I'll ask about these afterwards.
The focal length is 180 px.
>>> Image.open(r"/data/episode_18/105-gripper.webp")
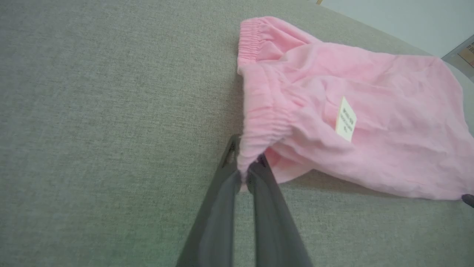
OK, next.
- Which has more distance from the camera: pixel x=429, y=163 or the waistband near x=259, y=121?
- Pixel x=429, y=163 is the farther one.
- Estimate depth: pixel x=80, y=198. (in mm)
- About 102 millimetres from the camera.
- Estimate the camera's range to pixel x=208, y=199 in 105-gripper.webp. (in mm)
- Approximately 67 millimetres.
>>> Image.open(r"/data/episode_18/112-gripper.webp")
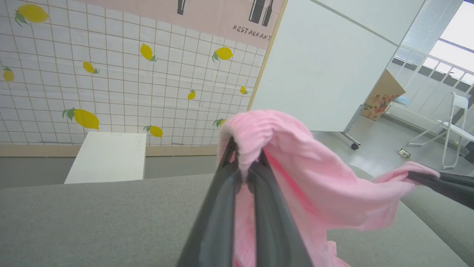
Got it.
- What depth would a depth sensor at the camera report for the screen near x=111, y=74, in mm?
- Roughly 641 millimetres.
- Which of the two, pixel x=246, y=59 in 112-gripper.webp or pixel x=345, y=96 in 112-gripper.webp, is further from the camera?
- My answer is pixel x=345, y=96 in 112-gripper.webp.
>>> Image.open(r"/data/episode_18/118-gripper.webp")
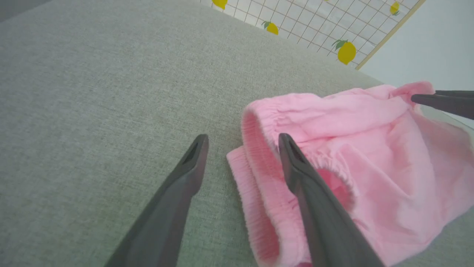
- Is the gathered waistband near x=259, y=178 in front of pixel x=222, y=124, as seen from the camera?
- Yes
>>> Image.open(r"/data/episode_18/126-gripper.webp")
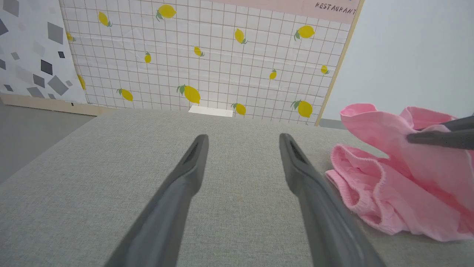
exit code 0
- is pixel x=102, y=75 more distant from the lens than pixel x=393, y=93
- No
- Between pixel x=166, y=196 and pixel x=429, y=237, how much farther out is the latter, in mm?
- Estimated 139 millimetres.
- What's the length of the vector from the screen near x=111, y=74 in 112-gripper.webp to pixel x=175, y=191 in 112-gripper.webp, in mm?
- Best guess: 529 millimetres.
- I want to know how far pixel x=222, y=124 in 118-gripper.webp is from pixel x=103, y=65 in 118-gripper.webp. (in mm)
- roughly 122 millimetres
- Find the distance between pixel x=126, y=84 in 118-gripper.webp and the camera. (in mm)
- Close to 157 millimetres.
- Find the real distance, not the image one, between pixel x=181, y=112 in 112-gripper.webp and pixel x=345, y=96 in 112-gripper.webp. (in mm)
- 1217 millimetres
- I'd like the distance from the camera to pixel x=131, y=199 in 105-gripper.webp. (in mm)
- It's roughly 109 millimetres from the lens.
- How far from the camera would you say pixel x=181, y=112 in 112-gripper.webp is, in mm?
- 817 millimetres from the camera.
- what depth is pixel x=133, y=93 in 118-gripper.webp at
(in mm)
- It's roughly 154 millimetres from the lens.
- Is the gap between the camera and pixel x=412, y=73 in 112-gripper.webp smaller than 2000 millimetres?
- No
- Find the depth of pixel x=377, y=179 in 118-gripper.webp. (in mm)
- Maybe 129 millimetres.
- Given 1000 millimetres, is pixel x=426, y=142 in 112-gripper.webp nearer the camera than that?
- No
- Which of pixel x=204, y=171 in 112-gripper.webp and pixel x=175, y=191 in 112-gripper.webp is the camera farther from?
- Pixel x=204, y=171 in 112-gripper.webp, it's more distant.
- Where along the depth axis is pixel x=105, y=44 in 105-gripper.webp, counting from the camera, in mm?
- Close to 149 millimetres.
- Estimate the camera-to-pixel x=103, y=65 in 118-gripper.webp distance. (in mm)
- Somewhere near 163 millimetres.
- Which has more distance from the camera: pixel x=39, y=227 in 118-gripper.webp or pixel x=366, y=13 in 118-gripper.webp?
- Probably pixel x=366, y=13 in 118-gripper.webp.
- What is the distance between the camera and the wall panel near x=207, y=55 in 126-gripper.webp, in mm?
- The camera is 831 millimetres from the wall panel near x=207, y=55 in 126-gripper.webp.
